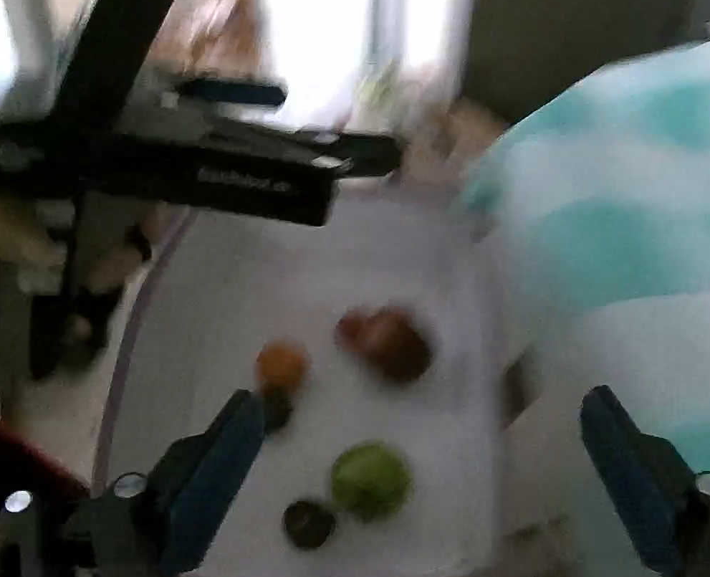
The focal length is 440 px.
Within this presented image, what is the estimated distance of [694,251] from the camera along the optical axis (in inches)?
7.48

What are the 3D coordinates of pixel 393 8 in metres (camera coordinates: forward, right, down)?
(1.108, 0.085, -0.818)

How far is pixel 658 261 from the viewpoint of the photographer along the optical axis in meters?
0.189

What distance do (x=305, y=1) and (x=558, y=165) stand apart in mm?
1506

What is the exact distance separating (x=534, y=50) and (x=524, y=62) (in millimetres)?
46

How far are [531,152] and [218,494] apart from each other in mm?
253

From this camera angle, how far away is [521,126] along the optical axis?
10.51 inches

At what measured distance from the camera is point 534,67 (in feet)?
2.613

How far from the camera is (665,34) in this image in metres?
0.488

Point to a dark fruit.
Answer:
(278, 411)

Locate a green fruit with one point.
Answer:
(370, 479)

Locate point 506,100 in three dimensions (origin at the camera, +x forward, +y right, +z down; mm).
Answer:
(920, 344, -441)

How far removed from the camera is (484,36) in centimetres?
87.9

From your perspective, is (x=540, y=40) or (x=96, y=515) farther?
(x=540, y=40)

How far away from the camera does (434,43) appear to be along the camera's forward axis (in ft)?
3.494

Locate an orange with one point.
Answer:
[280,365]

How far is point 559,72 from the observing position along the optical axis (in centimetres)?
74.1

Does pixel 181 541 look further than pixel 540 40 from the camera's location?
No

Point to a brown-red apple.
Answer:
(395, 347)

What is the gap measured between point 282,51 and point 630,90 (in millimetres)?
1687

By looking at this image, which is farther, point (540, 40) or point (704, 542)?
point (540, 40)
